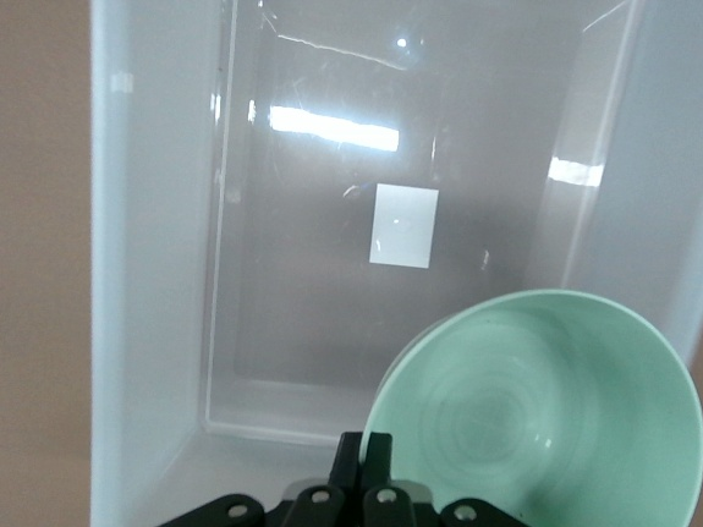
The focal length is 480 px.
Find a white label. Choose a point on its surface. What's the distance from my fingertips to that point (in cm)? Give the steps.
Where the fingertips would meet: pixel (365, 477), depth: about 16.4 cm
White label: pixel (404, 224), depth: about 27.8 cm
Forward = object depth - fingertip depth = 27.8 - 16.4 = 11.4 cm
Right of the fingertips: about 1.6 cm
Down from the fingertips: about -10.6 cm
Distance = sqrt(forward^2 + right^2 + down^2) = sqrt(11.4^2 + 1.6^2 + (-10.6)^2) = 15.6 cm
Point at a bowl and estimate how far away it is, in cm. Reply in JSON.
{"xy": [543, 429], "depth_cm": 20.6}
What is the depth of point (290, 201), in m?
0.27
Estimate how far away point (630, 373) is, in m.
0.17
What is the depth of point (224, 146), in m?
0.26
